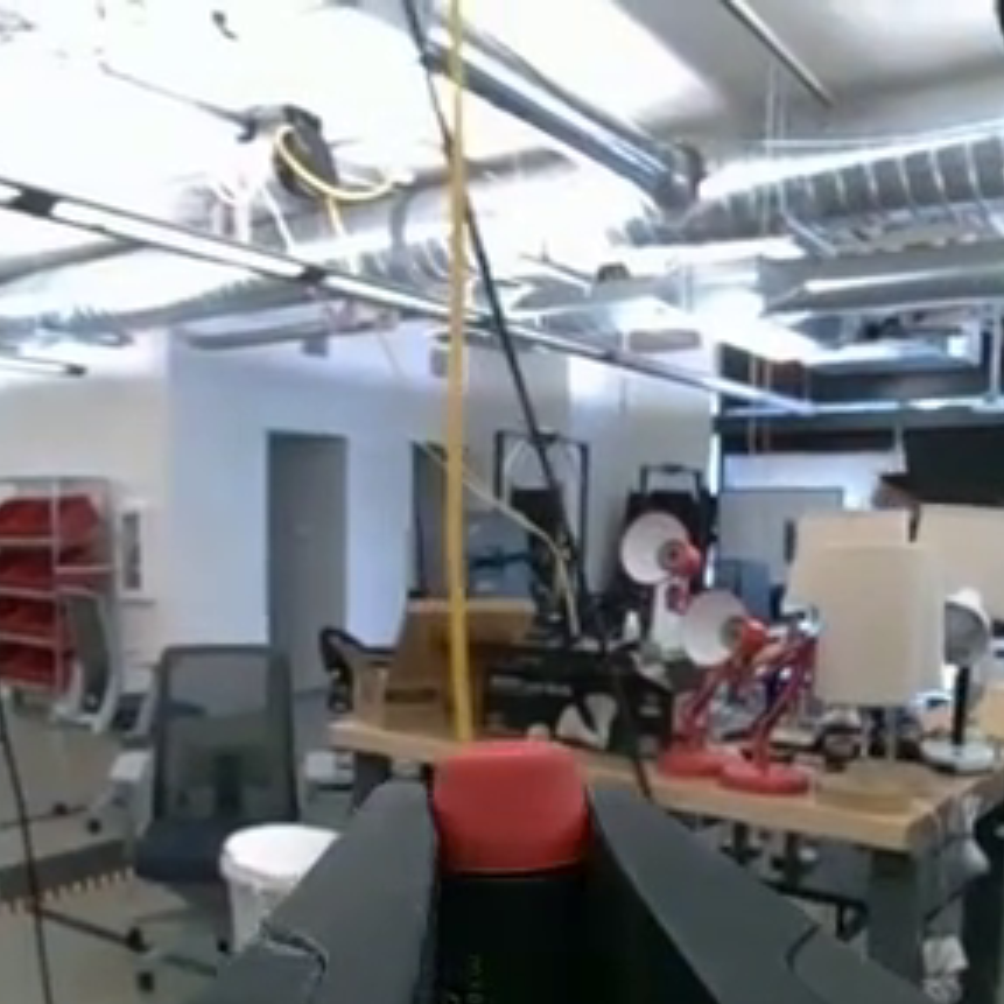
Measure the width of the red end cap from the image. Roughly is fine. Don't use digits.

thirteen millimetres

